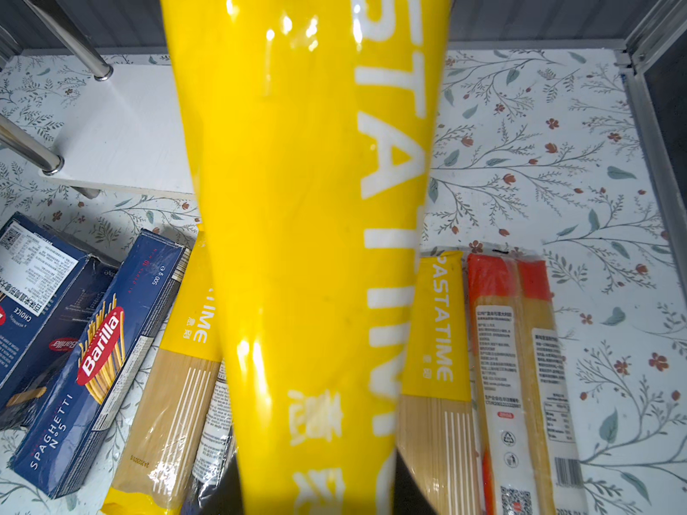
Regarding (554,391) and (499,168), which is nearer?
(554,391)

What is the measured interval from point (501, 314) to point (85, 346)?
18.19 inches

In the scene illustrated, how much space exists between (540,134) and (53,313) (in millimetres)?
634

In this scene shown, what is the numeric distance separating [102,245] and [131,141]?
14.7 cm

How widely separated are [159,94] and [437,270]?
1.451ft

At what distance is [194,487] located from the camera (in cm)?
27.7

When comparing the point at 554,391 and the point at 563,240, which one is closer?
the point at 554,391

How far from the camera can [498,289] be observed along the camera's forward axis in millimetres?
325

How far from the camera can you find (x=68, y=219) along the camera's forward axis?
1.330 feet

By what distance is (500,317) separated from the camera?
12.48 inches

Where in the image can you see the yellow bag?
(305, 223)

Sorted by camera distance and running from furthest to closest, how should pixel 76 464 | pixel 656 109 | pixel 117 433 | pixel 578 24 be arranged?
1. pixel 578 24
2. pixel 656 109
3. pixel 117 433
4. pixel 76 464

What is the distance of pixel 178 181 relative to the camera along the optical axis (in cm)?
34.1

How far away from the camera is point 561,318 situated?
0.343 meters

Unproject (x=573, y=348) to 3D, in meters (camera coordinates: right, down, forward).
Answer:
(0.242, 0.090, 0.333)

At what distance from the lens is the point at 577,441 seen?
30.6 cm

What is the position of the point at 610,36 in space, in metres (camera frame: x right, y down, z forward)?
(0.422, -0.330, 0.492)

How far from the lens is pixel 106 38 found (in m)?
0.539
